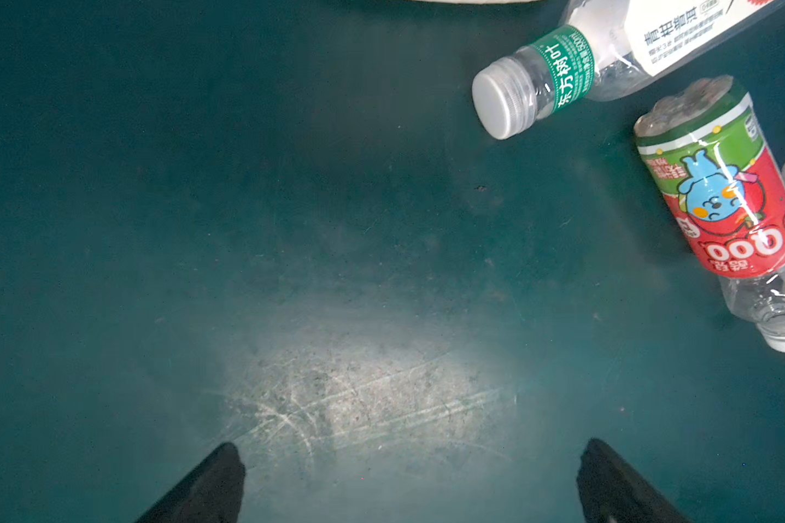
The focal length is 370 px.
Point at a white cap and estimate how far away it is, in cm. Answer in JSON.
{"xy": [502, 87], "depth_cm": 20.2}
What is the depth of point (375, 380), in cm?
23.4
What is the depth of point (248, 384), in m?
0.214
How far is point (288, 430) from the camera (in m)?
0.222
